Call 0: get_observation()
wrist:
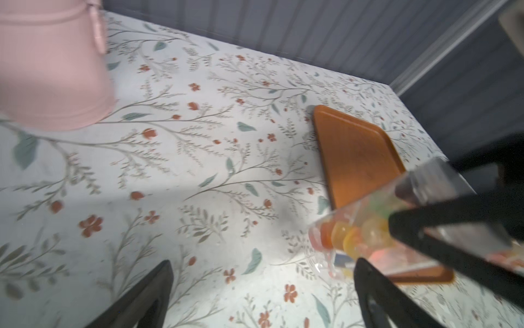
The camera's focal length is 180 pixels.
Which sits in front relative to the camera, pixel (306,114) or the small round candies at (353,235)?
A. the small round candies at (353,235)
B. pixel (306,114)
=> A.
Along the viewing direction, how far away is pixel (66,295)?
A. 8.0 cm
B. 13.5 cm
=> B.
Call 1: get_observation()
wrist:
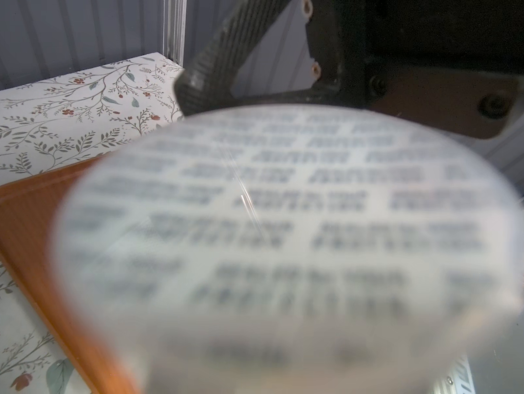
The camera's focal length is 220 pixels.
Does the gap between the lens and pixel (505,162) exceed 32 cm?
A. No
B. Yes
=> B.
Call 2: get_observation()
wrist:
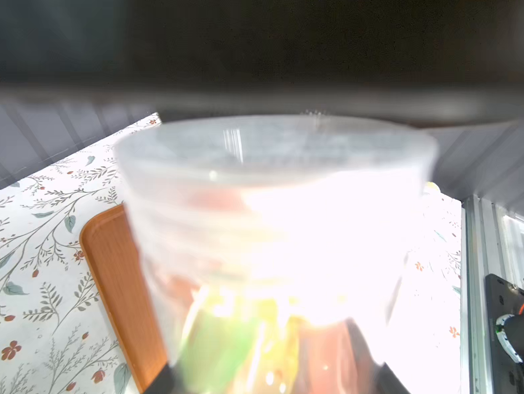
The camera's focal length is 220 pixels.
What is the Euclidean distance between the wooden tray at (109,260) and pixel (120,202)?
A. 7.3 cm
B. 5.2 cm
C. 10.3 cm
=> C.
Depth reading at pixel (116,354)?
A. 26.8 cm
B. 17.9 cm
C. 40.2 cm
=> A.
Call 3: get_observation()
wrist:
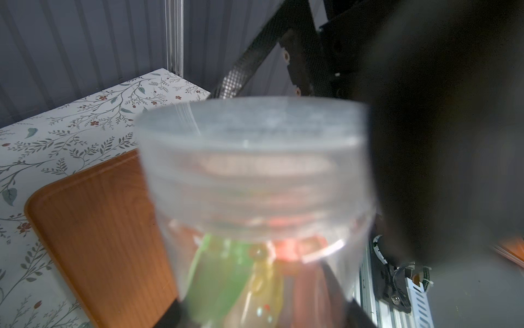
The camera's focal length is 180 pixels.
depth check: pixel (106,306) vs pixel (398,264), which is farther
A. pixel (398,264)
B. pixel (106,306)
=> A.
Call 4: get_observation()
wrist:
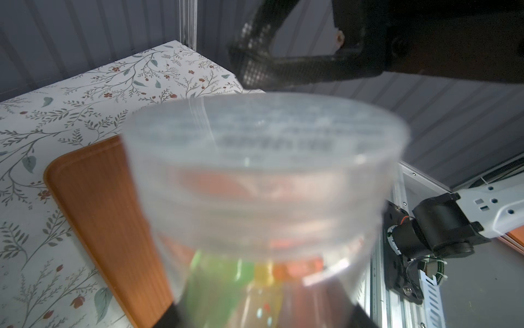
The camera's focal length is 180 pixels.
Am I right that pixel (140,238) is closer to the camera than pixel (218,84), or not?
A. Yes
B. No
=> A.
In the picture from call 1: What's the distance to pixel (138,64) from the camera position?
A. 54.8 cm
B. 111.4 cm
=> A.
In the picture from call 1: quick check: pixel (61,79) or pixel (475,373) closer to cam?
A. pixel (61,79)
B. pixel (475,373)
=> B.
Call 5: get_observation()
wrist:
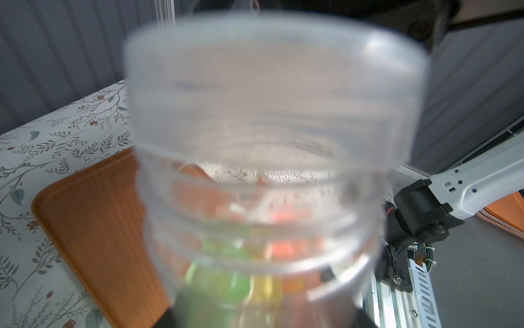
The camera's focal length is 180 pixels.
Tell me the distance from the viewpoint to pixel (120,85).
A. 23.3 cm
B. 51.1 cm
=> B.
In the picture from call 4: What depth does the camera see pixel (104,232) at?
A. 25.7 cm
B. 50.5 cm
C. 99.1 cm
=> A.
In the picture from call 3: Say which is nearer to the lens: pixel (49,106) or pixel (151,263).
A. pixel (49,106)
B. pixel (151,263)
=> B.
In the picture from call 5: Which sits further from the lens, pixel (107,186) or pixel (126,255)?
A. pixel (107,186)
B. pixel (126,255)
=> A.
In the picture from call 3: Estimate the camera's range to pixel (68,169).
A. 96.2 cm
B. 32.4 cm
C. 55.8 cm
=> B.
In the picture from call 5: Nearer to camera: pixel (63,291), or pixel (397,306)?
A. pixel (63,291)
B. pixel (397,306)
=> A.
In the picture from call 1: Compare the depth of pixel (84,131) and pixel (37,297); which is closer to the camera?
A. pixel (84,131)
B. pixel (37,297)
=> B.
